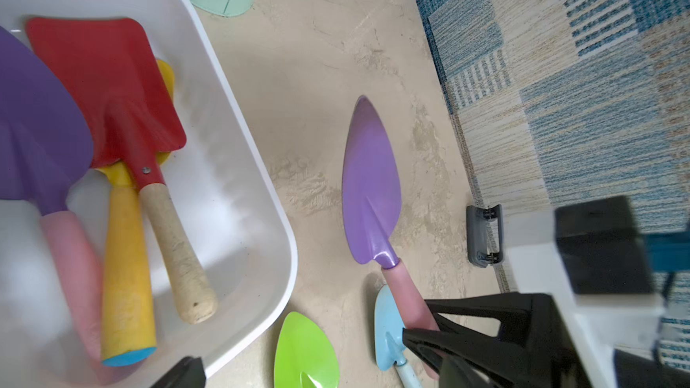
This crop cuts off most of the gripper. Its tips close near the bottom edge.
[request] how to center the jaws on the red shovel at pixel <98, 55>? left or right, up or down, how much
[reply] 151 mm to the left / 101 mm up
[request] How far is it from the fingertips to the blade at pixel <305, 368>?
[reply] Approximately 176 mm
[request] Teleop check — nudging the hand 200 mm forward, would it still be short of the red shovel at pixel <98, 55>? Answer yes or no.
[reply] No
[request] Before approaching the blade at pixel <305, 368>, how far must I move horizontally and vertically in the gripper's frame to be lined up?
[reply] 17 mm to the left / 143 mm down
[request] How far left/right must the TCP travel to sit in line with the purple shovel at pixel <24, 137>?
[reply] 176 mm to the left
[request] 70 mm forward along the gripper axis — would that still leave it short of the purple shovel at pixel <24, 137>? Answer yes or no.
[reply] Yes
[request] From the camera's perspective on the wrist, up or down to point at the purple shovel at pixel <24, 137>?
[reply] Up
